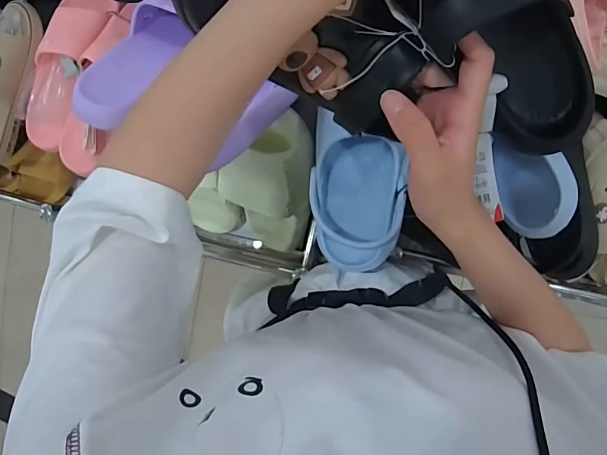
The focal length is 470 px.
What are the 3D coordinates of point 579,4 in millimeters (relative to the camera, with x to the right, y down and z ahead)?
(248, -190, 322)

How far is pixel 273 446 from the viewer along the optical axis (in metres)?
0.20

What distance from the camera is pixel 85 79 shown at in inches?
16.60

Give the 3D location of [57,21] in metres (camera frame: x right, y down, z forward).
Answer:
(-0.322, -0.275, 0.511)

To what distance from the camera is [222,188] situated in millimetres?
548

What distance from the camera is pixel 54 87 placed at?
53.8cm

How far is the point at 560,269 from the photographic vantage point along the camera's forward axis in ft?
1.53

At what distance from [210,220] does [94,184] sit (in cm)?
40.0

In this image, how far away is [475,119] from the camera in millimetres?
254

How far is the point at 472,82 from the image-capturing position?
0.24m

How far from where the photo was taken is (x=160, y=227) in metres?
0.26

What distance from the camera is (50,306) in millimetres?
216

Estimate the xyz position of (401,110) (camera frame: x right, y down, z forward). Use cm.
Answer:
(5.3, -6.2, 23.9)
